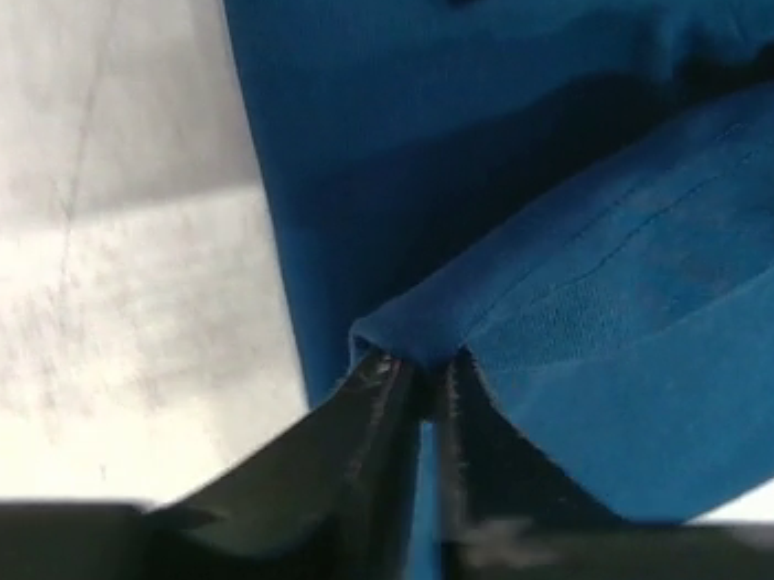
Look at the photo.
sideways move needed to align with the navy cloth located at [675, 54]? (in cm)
Right 5.3 centimeters.

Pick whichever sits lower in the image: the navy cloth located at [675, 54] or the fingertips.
The fingertips.

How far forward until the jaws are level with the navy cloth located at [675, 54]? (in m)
0.076 meters.

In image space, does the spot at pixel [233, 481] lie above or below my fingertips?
Below.

